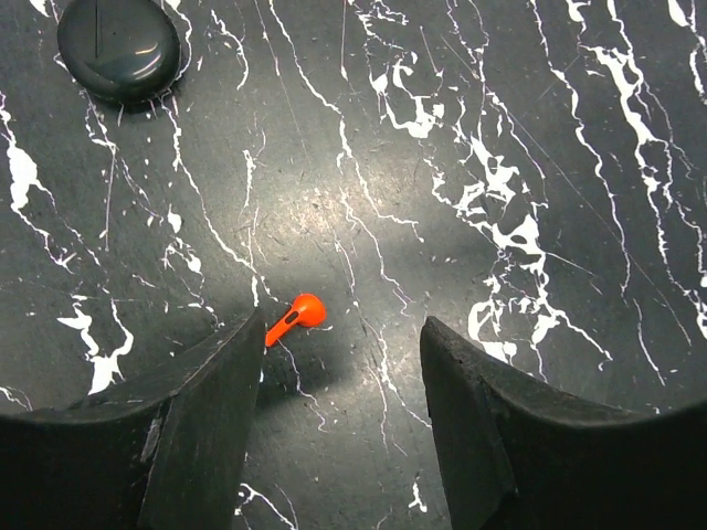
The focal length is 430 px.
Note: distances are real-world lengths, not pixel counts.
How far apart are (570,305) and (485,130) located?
0.353ft

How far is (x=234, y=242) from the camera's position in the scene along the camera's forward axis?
0.683 feet

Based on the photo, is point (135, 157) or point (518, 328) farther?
point (518, 328)

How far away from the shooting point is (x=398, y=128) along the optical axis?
225mm

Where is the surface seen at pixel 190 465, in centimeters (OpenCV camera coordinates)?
(-2.8, 3.5, 7.7)

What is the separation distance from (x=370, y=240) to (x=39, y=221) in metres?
0.153

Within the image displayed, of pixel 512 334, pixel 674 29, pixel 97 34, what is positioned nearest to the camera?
pixel 97 34

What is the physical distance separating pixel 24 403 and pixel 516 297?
0.243m

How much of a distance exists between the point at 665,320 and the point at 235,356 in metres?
0.259

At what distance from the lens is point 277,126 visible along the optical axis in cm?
21.3

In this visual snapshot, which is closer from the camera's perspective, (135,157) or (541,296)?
(135,157)

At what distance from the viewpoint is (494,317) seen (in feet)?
0.761

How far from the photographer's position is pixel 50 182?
0.194 metres

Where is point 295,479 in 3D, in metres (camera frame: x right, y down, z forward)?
(-0.024, 0.104, 0.211)

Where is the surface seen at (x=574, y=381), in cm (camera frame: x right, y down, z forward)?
(12.8, 6.3, 24.0)

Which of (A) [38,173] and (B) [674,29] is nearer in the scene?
(A) [38,173]

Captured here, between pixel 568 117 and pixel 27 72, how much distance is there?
275 millimetres

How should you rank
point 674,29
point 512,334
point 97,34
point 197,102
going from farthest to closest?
point 674,29
point 512,334
point 197,102
point 97,34

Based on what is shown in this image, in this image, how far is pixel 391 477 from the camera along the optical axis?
0.720ft

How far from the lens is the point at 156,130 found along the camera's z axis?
203 millimetres

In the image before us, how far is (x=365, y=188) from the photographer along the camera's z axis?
0.220m

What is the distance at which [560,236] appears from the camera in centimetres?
24.0

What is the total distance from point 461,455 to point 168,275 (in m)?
0.158
